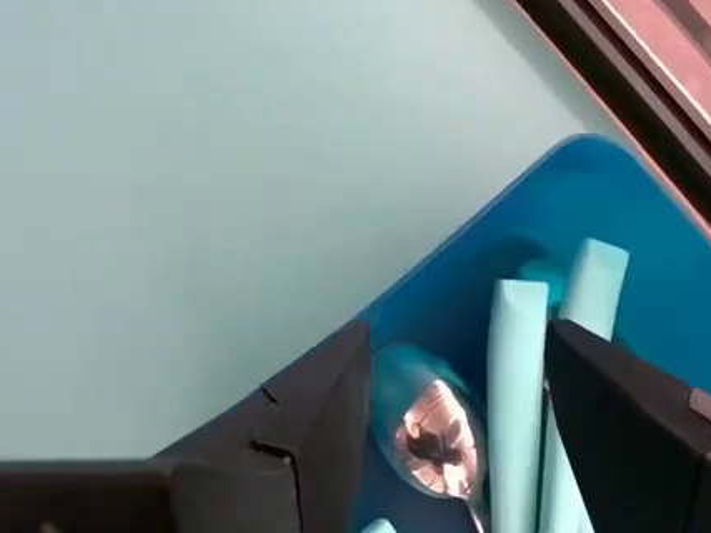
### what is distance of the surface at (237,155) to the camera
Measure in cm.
22.1cm

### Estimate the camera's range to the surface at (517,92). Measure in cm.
23.6cm

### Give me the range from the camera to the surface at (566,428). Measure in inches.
3.7in

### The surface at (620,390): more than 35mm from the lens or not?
yes

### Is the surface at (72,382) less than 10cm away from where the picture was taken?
no

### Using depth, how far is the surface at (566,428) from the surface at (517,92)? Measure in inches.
7.2in

